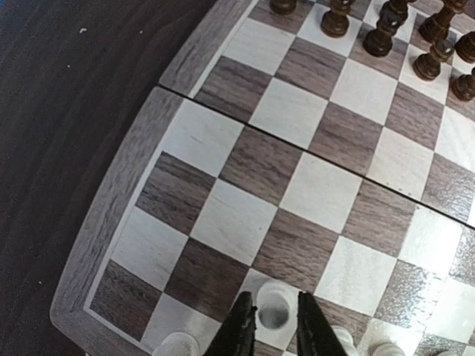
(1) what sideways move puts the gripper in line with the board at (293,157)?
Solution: right by 0.7cm
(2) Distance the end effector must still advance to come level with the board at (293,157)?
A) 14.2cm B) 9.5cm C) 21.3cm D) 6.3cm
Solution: D
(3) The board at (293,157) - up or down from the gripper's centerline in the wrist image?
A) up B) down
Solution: A
